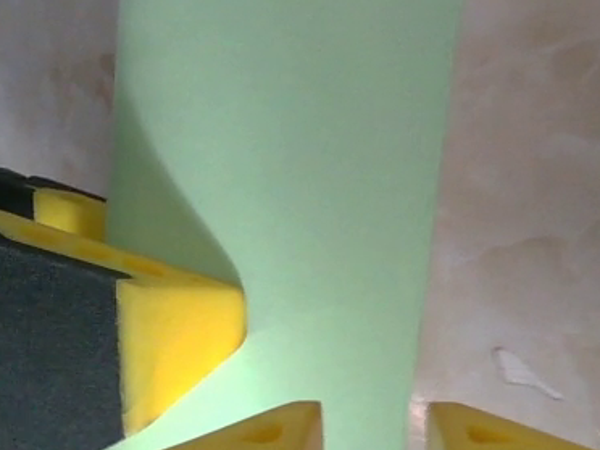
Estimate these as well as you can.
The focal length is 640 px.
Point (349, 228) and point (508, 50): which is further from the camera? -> point (349, 228)
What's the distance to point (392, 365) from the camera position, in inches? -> 6.3
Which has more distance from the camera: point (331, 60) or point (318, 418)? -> point (331, 60)
